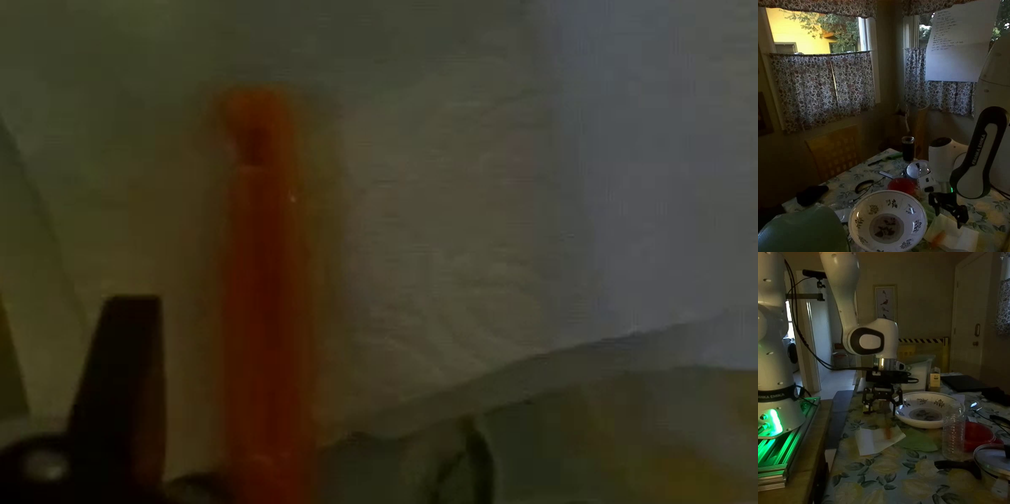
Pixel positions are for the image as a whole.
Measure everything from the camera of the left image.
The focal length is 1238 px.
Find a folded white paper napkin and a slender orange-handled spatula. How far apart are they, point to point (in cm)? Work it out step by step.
Folded white paper napkin: at (635, 5), depth ≈ 23.3 cm
Slender orange-handled spatula: at (268, 294), depth ≈ 23.5 cm
Gap in the image plane ≈ 8.8 cm
Depth gap = 23.5 - 23.3 = 0.2 cm
Straight-line distance = sqrt(gap in the image plane^2 + depth gap^2) = sqrt(8.8^2 + 0.2^2) = 8.8 cm
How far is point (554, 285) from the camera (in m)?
0.24
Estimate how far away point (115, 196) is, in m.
0.23
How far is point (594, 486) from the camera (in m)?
0.27
